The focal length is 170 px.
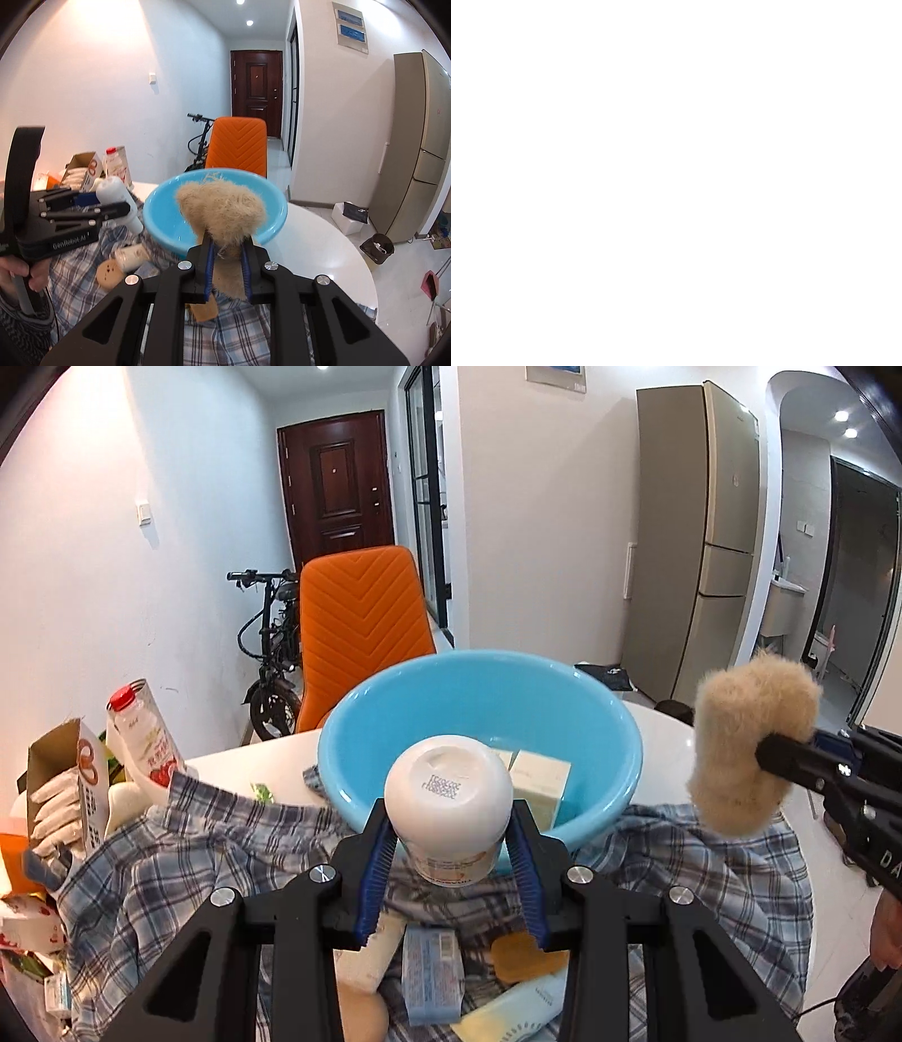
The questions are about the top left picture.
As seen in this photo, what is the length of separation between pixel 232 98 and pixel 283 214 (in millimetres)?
4095

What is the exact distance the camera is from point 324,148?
1357 millimetres

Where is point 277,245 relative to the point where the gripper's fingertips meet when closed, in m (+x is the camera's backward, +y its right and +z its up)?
(-0.267, 0.129, -0.102)

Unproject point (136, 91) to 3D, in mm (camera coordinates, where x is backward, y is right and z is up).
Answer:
(-1066, -682, 749)

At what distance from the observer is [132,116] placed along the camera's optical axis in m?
1.099

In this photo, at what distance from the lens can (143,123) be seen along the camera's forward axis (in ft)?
4.078

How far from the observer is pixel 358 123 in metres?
1.130

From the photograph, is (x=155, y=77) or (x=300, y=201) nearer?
(x=155, y=77)

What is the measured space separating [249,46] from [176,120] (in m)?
2.974

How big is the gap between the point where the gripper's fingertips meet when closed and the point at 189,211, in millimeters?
34

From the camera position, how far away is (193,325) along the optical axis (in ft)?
0.744

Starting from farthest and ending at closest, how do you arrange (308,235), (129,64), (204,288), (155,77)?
(155,77) → (129,64) → (308,235) → (204,288)

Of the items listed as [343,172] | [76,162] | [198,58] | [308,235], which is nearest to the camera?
[308,235]

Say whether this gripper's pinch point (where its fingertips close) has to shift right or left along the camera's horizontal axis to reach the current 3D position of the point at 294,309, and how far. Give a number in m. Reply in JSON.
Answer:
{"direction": "right", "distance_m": 0.024}

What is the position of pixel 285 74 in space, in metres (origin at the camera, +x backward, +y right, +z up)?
(-2.855, 1.252, 2.361)

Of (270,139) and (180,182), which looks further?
(270,139)

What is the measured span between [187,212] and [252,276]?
68 mm

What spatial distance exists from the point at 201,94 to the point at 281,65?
2.315 m

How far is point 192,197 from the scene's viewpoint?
12.3 cm

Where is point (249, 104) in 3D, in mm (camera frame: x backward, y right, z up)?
(-3743, 595, 1988)

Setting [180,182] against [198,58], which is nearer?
[180,182]

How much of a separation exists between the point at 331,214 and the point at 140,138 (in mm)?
1918

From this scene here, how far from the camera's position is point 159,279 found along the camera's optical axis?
0.068m

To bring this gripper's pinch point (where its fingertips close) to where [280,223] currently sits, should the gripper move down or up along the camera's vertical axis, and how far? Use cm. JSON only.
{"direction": "down", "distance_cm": 2.4}

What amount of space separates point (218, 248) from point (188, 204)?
0.038 metres

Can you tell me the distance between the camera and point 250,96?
3638 mm

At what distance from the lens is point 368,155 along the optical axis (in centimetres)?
122.0
